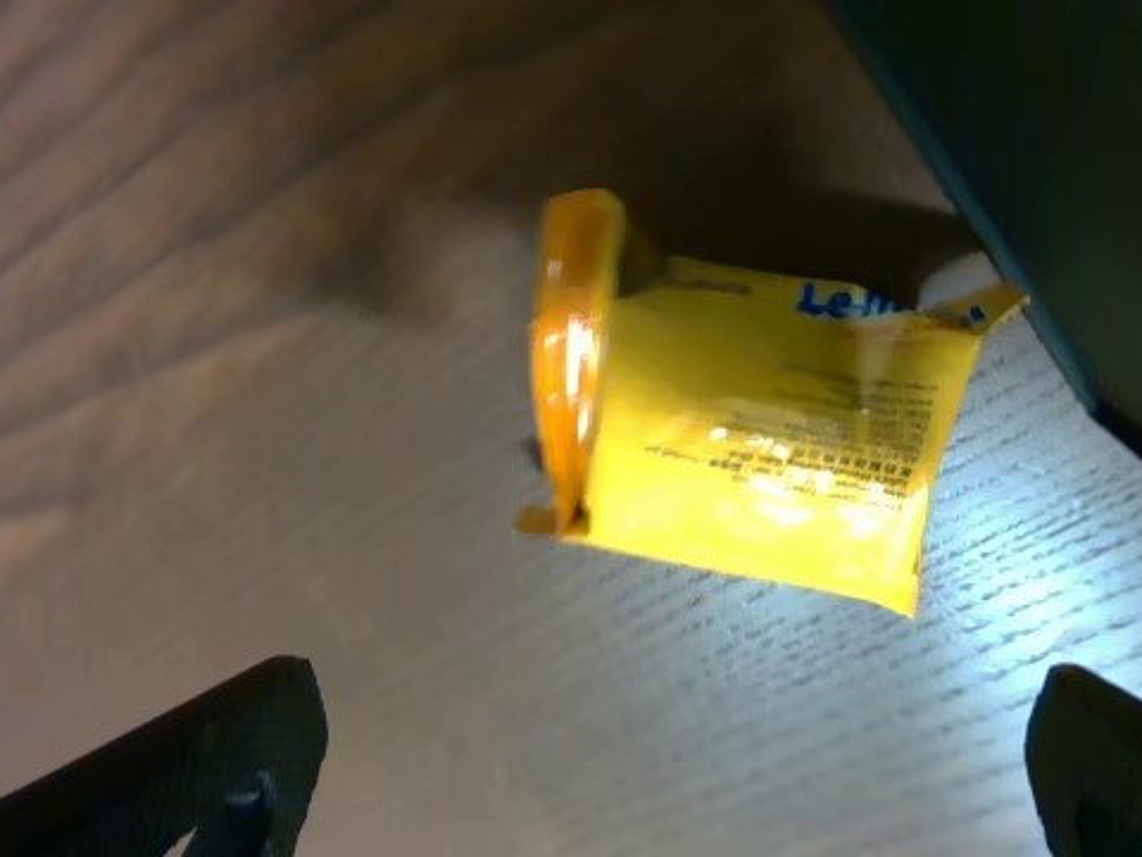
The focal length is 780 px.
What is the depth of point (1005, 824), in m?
0.17
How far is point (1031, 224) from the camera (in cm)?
12.6
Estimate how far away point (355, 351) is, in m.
0.15
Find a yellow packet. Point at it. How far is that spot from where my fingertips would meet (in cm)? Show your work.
Where the fingertips would meet: at (661, 703), depth ~ 9.5 cm
Yellow packet: at (745, 391), depth ~ 11.5 cm
Forward = object depth - fingertip depth = 11.5 - 9.5 = 2.0 cm
Right of the fingertips ~ 1.2 cm
Down from the fingertips ~ -3.9 cm
Total distance = sqrt(forward**2 + right**2 + down**2) = sqrt(2.0**2 + 1.2**2 + (-3.9)**2) = 4.5 cm
